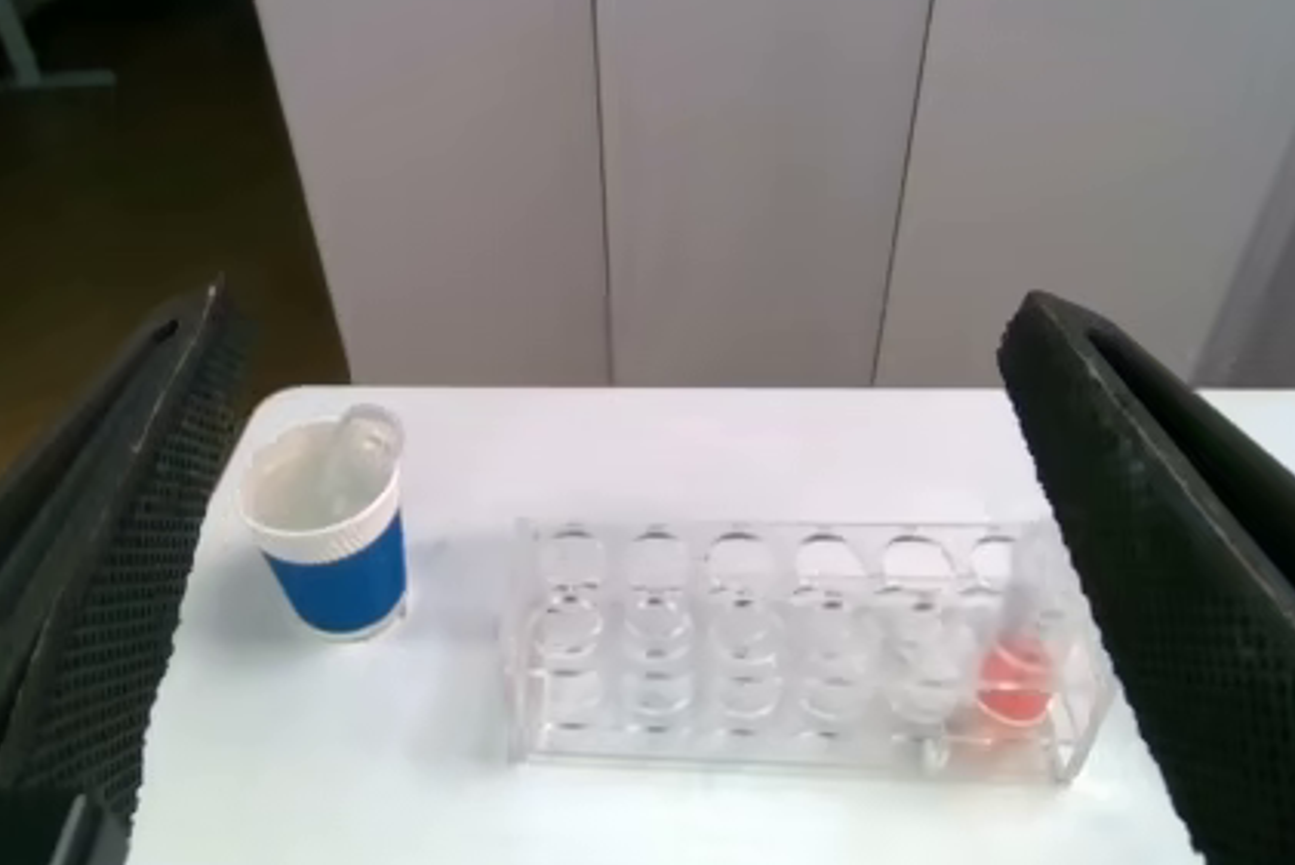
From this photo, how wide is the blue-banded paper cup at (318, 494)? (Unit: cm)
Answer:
approximately 6.9 cm
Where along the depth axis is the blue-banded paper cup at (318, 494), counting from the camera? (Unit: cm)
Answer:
approximately 46.4 cm
